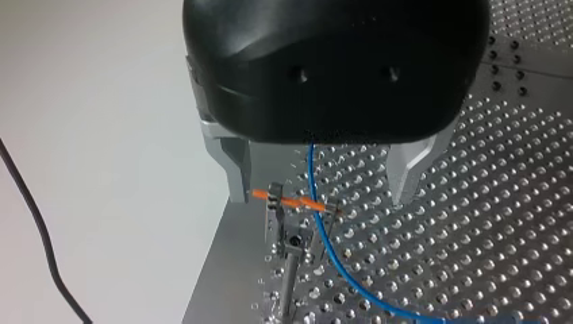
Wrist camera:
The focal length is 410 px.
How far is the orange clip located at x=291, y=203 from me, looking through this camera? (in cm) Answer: 18.6 centimetres
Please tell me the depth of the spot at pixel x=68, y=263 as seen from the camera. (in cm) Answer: 33.6 centimetres
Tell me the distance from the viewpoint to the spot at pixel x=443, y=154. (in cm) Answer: 41.9 centimetres
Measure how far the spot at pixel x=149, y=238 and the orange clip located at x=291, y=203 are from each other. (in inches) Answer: 8.3 inches
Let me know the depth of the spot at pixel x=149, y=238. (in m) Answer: 0.352 metres
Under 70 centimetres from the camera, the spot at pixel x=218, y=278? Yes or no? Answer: yes
